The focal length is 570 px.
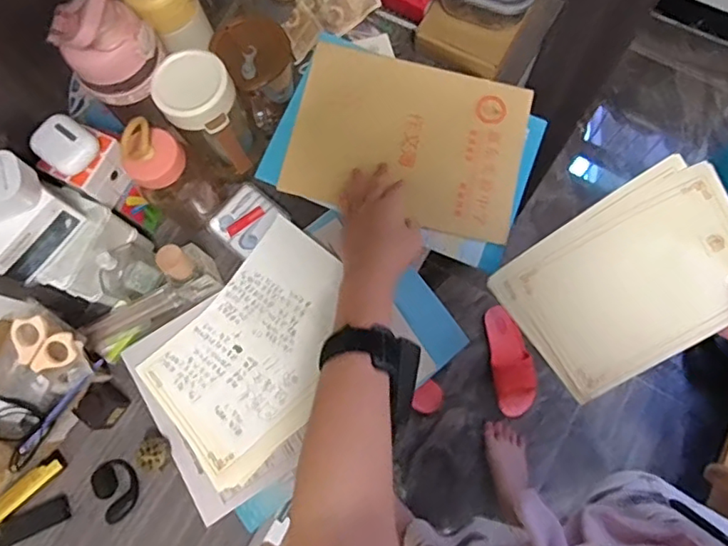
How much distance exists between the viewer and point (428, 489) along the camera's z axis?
1.283 metres

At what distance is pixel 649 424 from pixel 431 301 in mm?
927

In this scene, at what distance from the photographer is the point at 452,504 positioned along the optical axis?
127.1 centimetres

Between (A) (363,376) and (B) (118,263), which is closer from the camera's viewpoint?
(A) (363,376)

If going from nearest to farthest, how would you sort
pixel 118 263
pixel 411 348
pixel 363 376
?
1. pixel 363 376
2. pixel 411 348
3. pixel 118 263

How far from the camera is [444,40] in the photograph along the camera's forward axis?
63.1 cm

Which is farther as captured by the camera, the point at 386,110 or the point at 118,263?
the point at 386,110

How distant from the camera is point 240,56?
560 millimetres

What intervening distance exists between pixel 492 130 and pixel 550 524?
40.6cm

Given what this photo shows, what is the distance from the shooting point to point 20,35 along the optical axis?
45.2cm

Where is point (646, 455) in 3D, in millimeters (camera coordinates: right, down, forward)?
(605, 384, 1260)

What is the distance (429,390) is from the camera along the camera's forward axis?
4.371ft

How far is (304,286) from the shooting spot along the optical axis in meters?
0.597

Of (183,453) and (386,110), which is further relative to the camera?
(386,110)

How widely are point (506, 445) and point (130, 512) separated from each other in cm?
89.9

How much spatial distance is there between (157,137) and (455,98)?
1.090 feet

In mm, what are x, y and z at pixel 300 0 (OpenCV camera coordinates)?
(-78, -336, 663)

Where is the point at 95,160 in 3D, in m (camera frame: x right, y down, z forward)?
(-0.247, -0.106, 0.512)

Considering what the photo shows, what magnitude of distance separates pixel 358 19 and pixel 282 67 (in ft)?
0.441

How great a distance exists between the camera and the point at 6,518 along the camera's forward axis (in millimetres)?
581

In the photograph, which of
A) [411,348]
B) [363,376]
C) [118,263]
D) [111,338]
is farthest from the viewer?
[111,338]

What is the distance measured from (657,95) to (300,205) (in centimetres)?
121.1

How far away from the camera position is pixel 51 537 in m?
0.578
